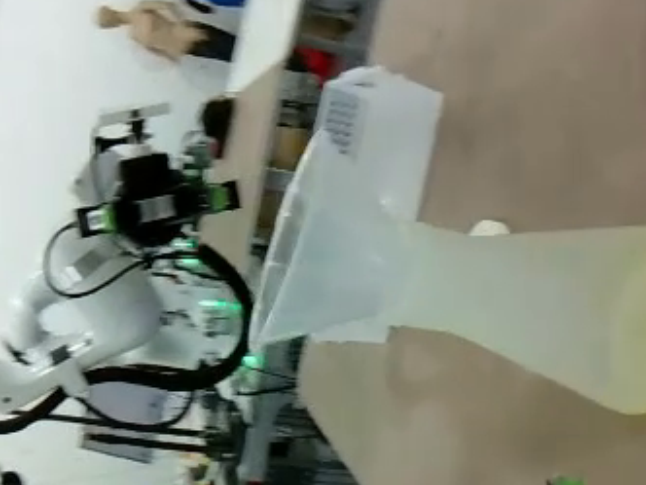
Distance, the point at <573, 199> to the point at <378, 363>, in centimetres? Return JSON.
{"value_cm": 33.6}
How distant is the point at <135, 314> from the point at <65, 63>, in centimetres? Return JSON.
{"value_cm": 351.1}
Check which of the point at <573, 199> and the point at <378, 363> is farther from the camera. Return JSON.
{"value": "point at <378, 363>"}
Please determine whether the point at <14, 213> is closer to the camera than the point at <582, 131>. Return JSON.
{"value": false}
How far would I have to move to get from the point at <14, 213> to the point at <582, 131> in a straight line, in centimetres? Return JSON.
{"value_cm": 400.6}
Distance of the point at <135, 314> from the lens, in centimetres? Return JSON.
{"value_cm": 79.2}
